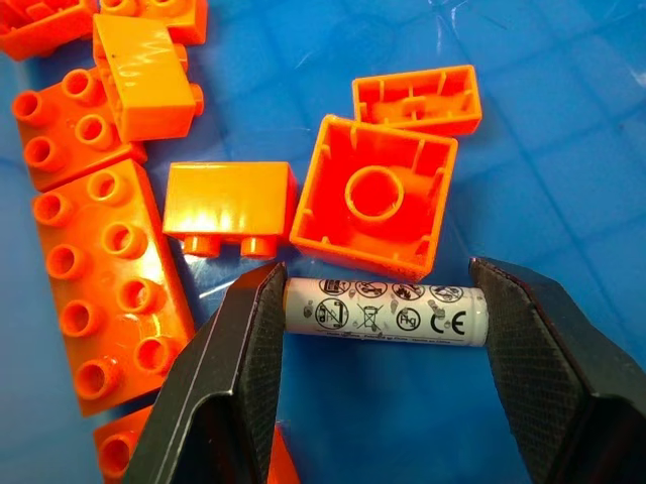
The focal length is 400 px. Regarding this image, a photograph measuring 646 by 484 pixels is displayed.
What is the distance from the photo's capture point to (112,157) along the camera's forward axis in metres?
0.11

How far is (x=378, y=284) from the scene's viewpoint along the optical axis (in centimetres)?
10.0

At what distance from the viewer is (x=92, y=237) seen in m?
0.11

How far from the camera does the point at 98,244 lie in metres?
0.11

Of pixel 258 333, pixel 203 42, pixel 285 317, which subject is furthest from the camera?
pixel 203 42

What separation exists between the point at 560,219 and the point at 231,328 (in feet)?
0.31

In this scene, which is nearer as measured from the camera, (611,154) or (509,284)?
(509,284)

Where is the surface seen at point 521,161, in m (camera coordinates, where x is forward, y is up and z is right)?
(0.116, 0.024, 0.060)

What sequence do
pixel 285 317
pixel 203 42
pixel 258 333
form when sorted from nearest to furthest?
pixel 258 333
pixel 285 317
pixel 203 42

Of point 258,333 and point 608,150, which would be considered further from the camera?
point 608,150

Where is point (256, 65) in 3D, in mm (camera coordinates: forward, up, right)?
(131, 59, -20)

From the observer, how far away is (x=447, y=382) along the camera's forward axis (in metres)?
0.10

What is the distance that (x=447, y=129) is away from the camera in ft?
0.38

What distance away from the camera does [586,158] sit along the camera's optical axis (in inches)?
4.53

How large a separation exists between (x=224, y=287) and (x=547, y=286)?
80mm

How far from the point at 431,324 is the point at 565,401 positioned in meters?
0.04

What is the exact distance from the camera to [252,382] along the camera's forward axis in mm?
68

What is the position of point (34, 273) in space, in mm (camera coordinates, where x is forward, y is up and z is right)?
(115, -9, -82)

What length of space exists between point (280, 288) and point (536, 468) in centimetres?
6.3

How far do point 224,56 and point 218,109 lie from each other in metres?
0.02

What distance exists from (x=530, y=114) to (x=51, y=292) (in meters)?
0.14

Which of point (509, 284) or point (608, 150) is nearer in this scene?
point (509, 284)

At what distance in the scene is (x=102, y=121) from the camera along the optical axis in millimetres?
114
